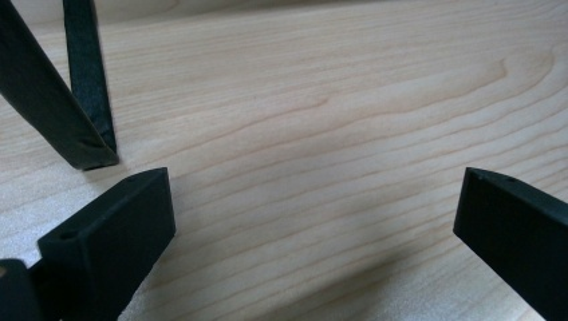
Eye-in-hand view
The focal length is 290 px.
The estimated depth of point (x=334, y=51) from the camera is 18 cm.
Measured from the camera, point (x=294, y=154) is 14 cm away.
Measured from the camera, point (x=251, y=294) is 11 cm away.
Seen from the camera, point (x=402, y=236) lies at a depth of 13 cm.
